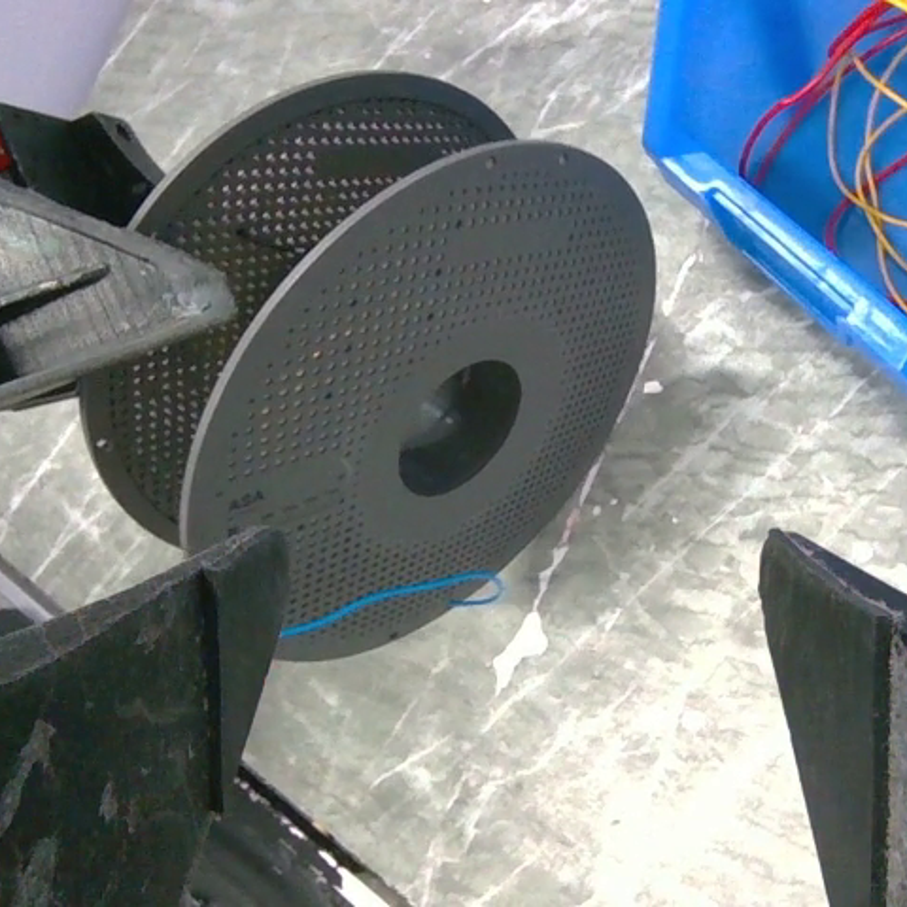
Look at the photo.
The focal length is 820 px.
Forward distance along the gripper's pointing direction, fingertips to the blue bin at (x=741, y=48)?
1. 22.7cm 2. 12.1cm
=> 1. 22.7cm
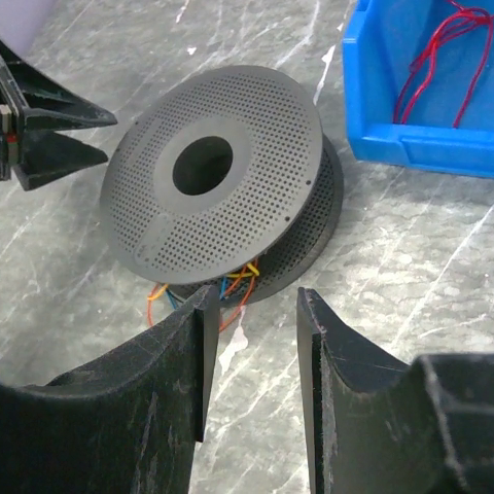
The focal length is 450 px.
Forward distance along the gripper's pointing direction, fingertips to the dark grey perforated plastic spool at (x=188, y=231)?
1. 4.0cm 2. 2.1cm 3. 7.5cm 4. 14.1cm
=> 4. 14.1cm
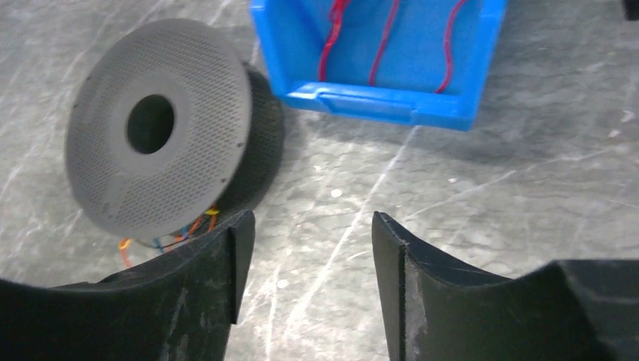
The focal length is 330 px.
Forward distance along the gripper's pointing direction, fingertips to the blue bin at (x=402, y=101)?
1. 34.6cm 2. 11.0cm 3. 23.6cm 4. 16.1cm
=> 2. 11.0cm
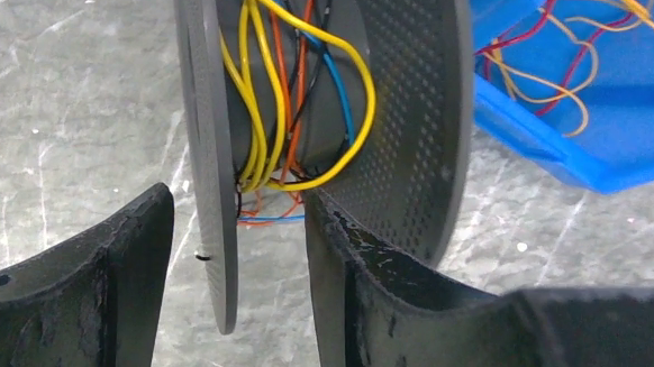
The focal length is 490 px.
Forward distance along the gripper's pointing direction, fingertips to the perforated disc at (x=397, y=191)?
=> 0.9cm
